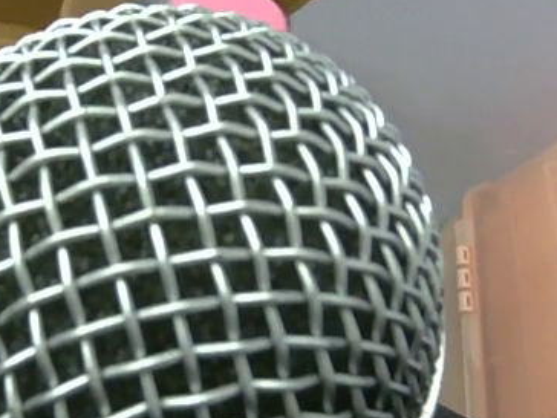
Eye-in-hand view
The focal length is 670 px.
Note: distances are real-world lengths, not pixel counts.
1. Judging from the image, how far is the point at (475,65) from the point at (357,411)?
Approx. 0.539 m.
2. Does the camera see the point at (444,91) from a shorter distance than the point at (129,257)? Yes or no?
No.
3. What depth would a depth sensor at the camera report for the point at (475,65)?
Approx. 0.562 m.
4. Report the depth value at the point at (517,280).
Approx. 0.492 m.
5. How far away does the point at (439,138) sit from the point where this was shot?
Approx. 0.632 m.
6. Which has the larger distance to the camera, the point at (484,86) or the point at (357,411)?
The point at (484,86).
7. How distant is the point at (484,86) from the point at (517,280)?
Approx. 0.175 m.
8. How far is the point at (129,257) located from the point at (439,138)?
Approx. 0.599 m.
